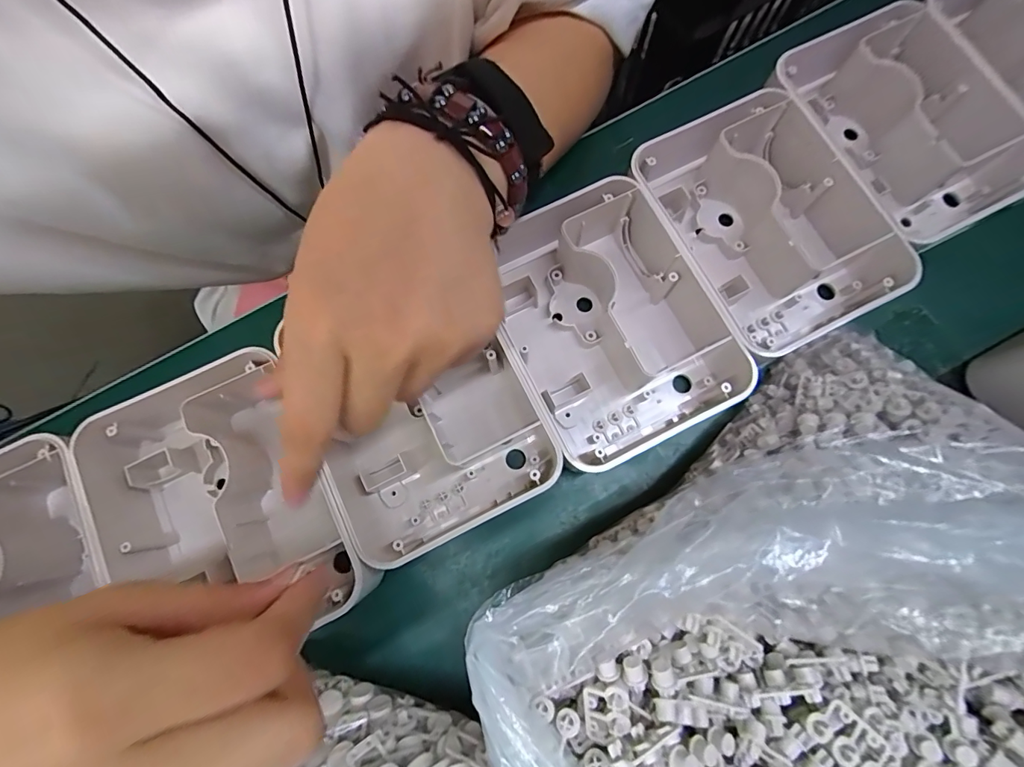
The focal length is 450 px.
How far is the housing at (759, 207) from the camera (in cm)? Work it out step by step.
Edge pixels: (705, 116), (844, 324)
True size ≈ 13.2 cm
Size in pixels = sqrt((844 - 705)^2 + (324 - 116)^2) = 250 px
Depth = focal length * true size / size in pixels = 450 * 13.2 / 250 = 23.8 cm
